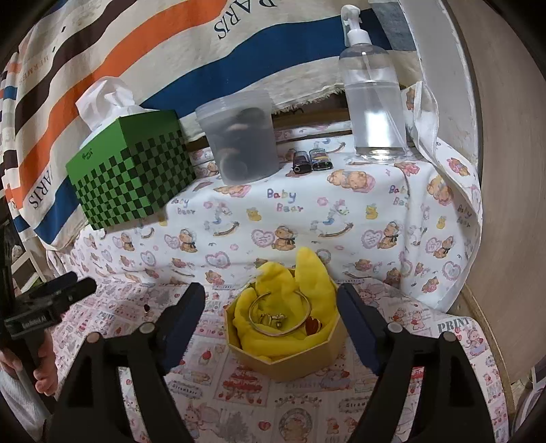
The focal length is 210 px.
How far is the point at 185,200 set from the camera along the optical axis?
246mm

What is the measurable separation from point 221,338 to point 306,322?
0.345 feet

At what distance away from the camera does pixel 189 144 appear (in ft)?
1.034

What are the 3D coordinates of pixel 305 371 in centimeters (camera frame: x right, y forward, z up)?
(3.1, 15.3, -12.7)

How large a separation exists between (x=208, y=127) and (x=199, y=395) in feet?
0.954

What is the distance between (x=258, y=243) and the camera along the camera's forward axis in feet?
0.853

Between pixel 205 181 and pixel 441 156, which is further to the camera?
pixel 205 181

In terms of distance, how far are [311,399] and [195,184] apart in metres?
0.305

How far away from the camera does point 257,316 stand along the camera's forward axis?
220 mm

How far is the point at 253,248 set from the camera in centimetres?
26.4

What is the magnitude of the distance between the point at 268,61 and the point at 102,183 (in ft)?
0.909

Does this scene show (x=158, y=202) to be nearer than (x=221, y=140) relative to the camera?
No

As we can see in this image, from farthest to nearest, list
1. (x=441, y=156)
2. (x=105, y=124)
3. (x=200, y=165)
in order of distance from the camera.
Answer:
(x=200, y=165), (x=105, y=124), (x=441, y=156)

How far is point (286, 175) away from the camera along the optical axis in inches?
8.98

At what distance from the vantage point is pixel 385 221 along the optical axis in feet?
0.702

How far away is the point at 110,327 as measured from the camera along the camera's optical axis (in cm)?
24.2

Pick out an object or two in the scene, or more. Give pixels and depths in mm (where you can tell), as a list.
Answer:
- tan octagonal box [290,358]: 140 mm
- gold bangle [280,317]

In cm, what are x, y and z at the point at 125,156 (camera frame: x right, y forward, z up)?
(-17.5, 19.3, 8.8)
